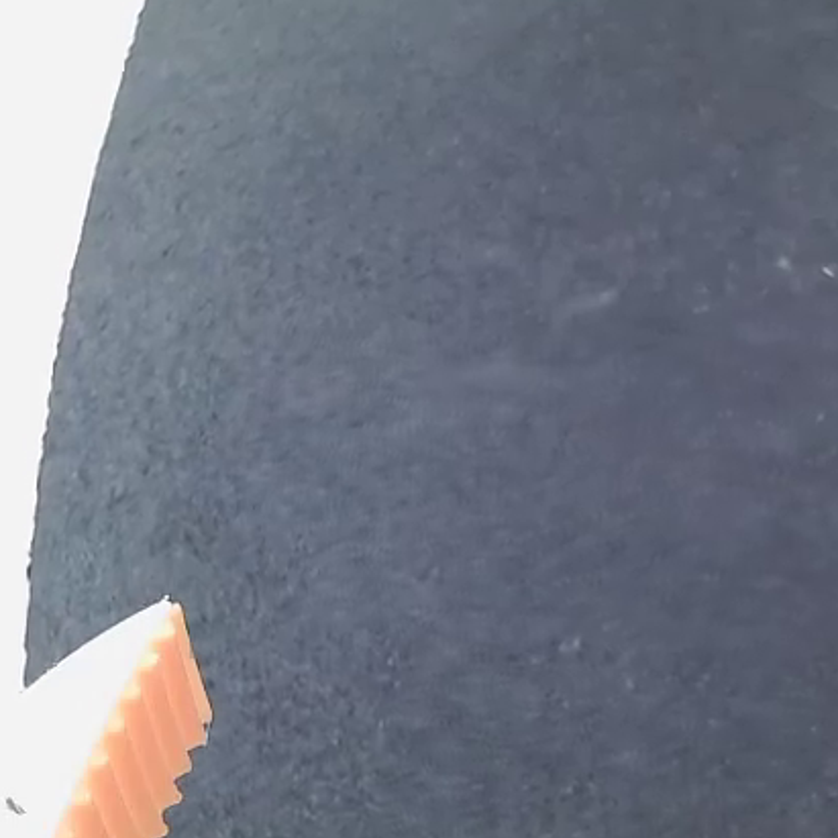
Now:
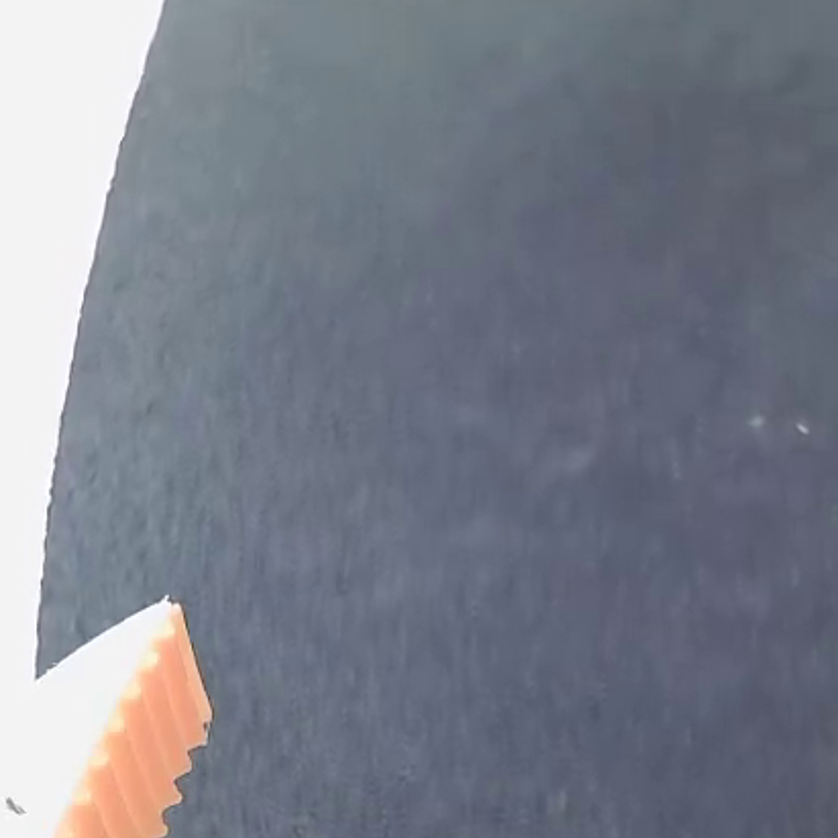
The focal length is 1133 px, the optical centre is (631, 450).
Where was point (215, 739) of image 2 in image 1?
[220, 581]
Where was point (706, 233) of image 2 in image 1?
[733, 84]
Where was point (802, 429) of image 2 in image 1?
[828, 272]
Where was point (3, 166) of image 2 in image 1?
[23, 39]
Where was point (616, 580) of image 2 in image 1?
[640, 414]
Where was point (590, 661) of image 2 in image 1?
[612, 496]
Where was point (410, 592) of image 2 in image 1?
[428, 426]
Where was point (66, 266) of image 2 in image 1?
[85, 126]
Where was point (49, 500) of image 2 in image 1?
[60, 349]
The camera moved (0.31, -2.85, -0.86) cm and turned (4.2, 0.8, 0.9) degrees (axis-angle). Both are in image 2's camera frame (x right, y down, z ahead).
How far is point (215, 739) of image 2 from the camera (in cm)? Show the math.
In image 1: (220, 581)
Lens distortion: too large to triangulate
Depth by eye ≈ 35.6 cm
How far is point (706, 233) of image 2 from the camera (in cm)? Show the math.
In image 1: (733, 84)
Lens distortion: too large to triangulate
Depth by eye ≈ 46.6 cm
